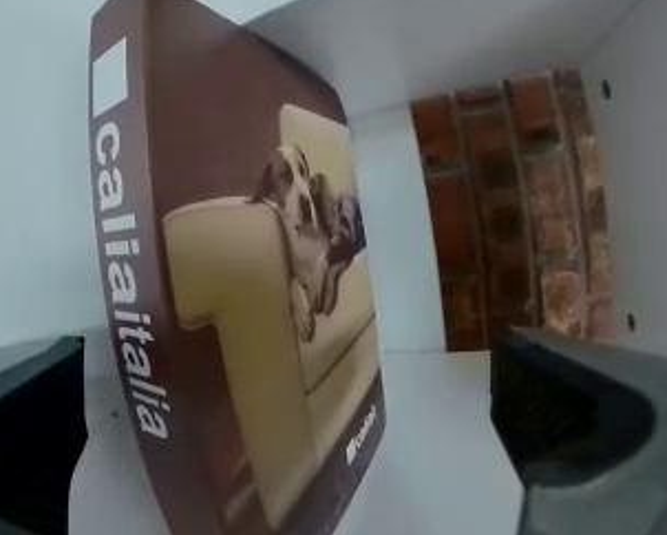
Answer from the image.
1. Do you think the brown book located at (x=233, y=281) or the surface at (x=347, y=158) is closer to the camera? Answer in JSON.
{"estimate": "brown book located at (x=233, y=281)"}
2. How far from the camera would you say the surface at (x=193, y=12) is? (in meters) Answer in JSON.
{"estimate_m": 0.083}
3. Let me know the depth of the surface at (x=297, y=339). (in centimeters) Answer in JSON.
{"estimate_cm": 13.8}
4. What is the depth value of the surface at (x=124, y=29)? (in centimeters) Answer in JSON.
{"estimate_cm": 6.9}
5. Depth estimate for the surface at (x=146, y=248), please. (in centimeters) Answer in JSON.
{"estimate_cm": 7.9}
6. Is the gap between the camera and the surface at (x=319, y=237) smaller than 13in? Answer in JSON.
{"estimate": true}
